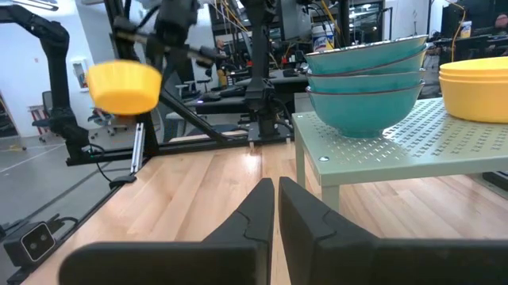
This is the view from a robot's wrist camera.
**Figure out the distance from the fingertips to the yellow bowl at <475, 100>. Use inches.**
~11.2in.

